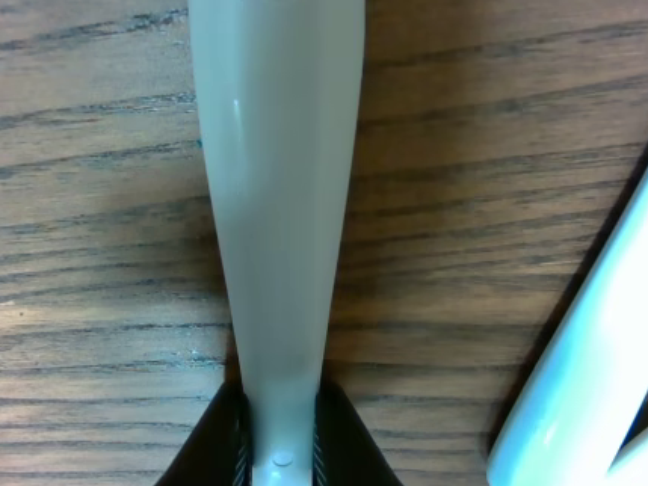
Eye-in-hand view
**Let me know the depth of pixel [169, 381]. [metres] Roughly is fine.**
0.09 metres.

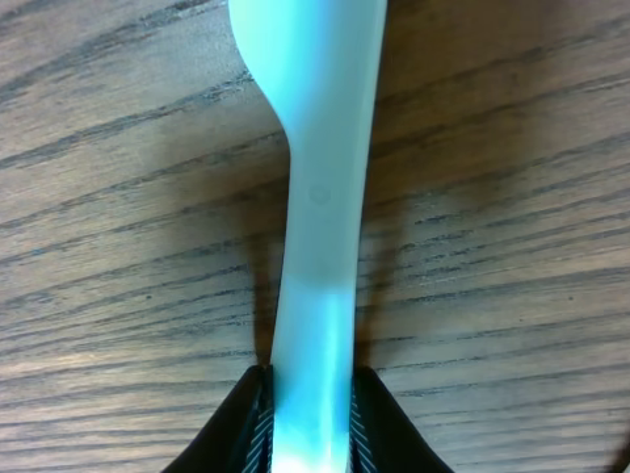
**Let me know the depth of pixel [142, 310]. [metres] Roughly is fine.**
0.09 metres.

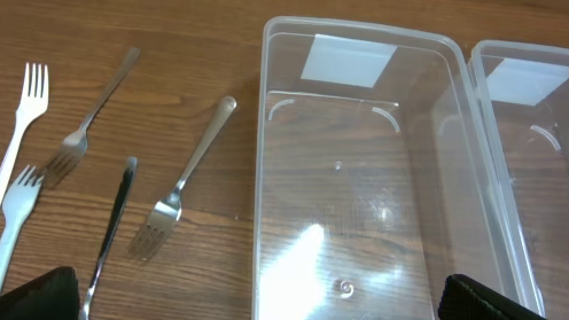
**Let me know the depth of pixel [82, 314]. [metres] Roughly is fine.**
0.29 metres.

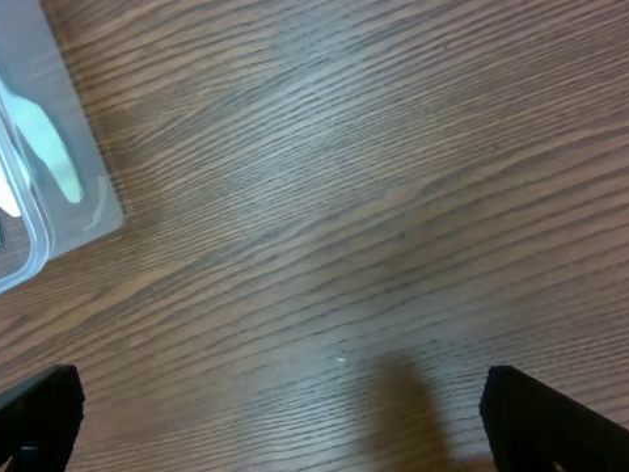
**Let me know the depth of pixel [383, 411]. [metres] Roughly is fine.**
0.29 metres.

